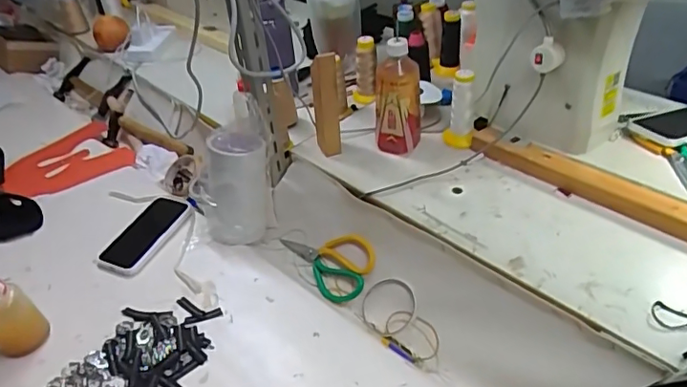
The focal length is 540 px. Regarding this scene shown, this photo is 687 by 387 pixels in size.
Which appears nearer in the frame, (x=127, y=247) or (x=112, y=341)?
(x=112, y=341)

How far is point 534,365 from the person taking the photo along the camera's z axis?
66.6 cm

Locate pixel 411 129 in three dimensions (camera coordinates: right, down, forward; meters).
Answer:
(0.110, -0.104, 0.882)

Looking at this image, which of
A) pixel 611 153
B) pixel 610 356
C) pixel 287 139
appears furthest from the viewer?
pixel 287 139

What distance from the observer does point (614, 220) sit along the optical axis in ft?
2.416

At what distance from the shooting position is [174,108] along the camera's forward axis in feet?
3.701

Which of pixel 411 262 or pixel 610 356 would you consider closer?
pixel 610 356

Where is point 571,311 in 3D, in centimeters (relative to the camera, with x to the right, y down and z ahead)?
(26.2, 13.5, 63.3)

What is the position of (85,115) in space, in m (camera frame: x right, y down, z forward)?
(-0.645, -0.196, 1.339)

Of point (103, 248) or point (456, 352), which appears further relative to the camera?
point (103, 248)

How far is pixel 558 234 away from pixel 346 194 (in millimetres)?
311

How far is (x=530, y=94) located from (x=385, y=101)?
213 mm

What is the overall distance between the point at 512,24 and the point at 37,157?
0.956 m

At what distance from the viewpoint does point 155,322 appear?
77.5cm

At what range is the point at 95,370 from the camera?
0.718m

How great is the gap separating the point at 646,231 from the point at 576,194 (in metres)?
0.107

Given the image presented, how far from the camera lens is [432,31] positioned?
3.690ft

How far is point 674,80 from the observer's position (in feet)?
5.942

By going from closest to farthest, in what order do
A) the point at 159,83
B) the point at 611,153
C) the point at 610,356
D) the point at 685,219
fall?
the point at 610,356, the point at 685,219, the point at 611,153, the point at 159,83

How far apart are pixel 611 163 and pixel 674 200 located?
0.106 m

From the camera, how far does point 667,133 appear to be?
33.51 inches

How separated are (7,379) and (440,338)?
581 mm

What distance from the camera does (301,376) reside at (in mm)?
688
